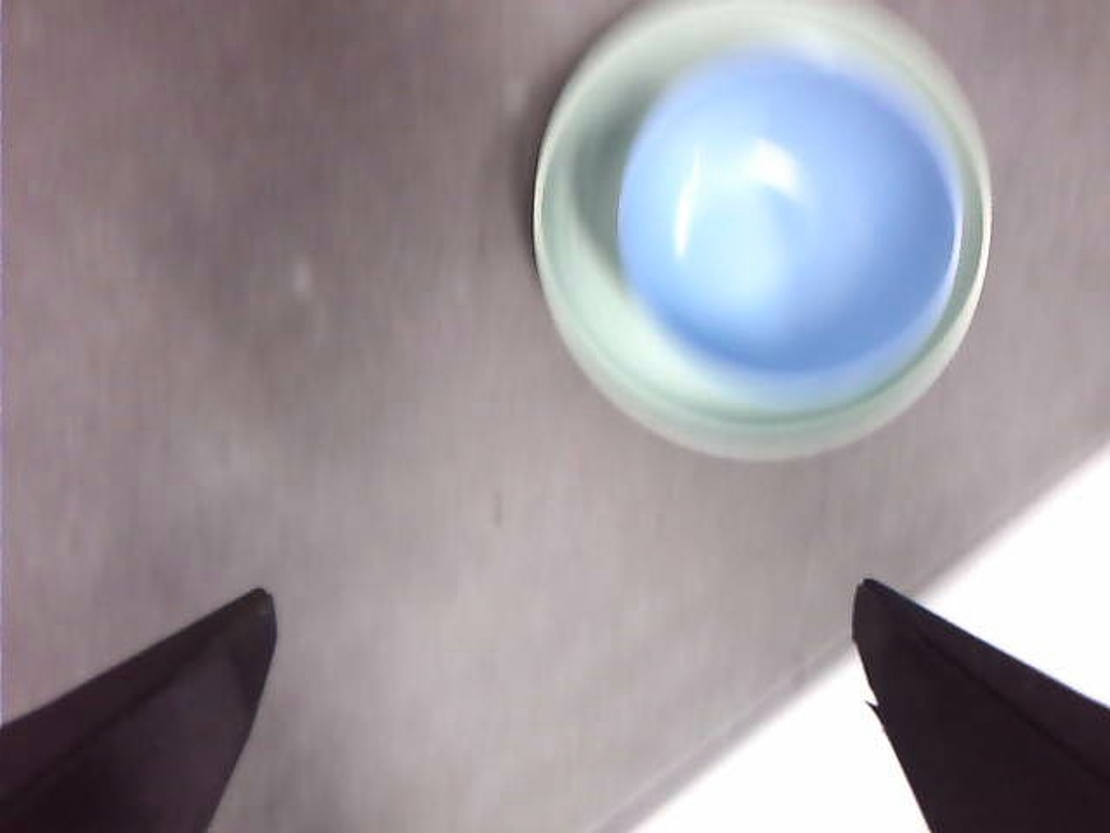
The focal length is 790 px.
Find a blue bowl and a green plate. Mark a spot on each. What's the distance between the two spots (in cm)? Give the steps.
Blue bowl: at (791, 212), depth ≈ 36.3 cm
Green plate: at (649, 377), depth ≈ 35.2 cm
Gap across the image ≈ 10.1 cm
Depth gap = 36.3 - 35.2 = 1.1 cm
Straight-line distance = sqrt(gap across the image^2 + depth gap^2) = sqrt(10.1^2 + 1.1^2) = 10.2 cm
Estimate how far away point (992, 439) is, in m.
0.378
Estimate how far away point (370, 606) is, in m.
0.356
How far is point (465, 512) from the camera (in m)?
0.357
